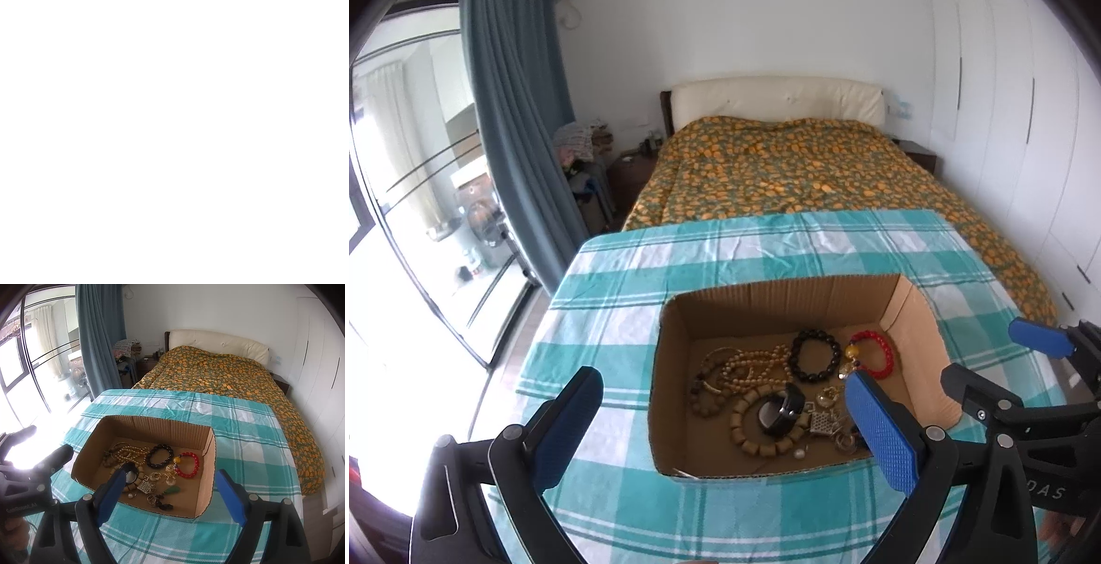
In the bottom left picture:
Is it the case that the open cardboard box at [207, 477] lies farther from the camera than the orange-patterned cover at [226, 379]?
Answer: no
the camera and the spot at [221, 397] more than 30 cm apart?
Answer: yes
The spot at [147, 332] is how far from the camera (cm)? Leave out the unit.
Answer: 182.1
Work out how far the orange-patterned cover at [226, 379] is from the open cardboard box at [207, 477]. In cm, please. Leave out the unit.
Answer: 141.8
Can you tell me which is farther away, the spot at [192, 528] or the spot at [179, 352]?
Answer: spot at [179, 352]
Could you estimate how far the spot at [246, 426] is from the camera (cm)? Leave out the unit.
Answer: 41.1
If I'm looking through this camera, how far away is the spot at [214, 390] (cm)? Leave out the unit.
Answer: 112.1
